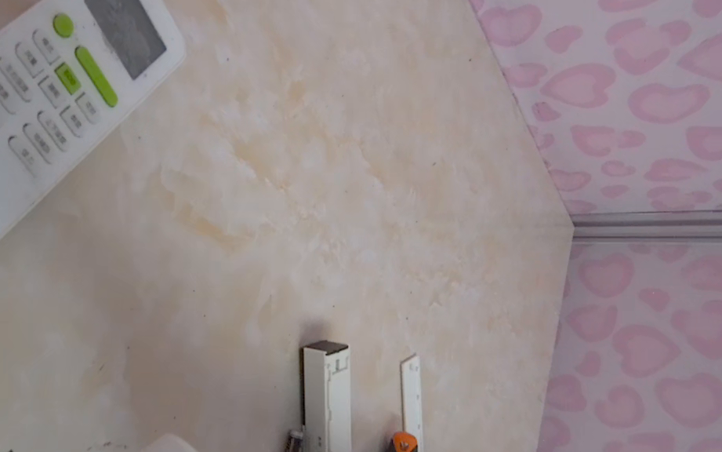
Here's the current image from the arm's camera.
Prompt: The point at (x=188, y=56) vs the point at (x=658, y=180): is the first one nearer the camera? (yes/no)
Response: yes

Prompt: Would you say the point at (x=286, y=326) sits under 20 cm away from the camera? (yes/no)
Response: no

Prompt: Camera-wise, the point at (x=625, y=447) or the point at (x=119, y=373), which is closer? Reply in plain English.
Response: Between the point at (x=625, y=447) and the point at (x=119, y=373), the one closer to the camera is the point at (x=119, y=373).

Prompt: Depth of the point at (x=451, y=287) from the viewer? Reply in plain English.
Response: In camera coordinates, the point at (x=451, y=287) has a depth of 55.2 cm.

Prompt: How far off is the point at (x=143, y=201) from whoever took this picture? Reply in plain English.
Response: The camera is separated from the point at (x=143, y=201) by 25.2 cm.

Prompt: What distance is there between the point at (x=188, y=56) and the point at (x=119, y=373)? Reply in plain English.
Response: Measured in 3D, the distance from the point at (x=188, y=56) to the point at (x=119, y=373) is 16.1 cm.

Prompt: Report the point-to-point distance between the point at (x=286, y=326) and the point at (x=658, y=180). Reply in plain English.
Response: distance from the point at (x=286, y=326) to the point at (x=658, y=180) is roughly 66.3 cm

